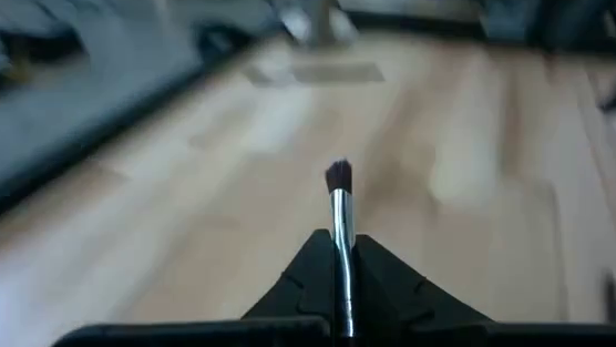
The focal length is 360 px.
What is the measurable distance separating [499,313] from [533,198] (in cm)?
10.7

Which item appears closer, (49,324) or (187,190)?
(49,324)

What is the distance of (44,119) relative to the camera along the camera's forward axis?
1.970 metres

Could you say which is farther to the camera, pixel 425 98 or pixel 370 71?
pixel 370 71

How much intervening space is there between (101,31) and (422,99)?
11.433 ft

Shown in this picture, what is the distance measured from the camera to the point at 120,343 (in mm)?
35

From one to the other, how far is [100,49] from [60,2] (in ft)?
4.252

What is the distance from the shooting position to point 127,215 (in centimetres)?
25.8

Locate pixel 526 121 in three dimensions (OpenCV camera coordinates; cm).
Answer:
(20.9, -5.0, 33.8)

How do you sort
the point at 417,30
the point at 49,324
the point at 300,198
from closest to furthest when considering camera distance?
the point at 49,324, the point at 300,198, the point at 417,30

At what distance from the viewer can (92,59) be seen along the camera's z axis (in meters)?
2.635

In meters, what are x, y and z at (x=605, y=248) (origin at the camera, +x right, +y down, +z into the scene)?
(0.188, 0.048, 0.220)

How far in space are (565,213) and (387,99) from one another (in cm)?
19.6

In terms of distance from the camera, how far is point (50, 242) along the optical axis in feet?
0.788

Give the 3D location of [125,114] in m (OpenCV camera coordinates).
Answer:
(-0.172, -0.055, 0.341)

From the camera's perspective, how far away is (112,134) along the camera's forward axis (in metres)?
0.327

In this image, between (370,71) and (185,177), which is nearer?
(185,177)

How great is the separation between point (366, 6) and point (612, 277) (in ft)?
1.657

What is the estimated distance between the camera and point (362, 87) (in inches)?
15.77

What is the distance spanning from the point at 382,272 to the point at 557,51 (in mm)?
524

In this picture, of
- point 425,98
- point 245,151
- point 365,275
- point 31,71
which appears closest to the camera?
point 365,275

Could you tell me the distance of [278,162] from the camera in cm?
30.1

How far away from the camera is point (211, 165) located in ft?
0.982
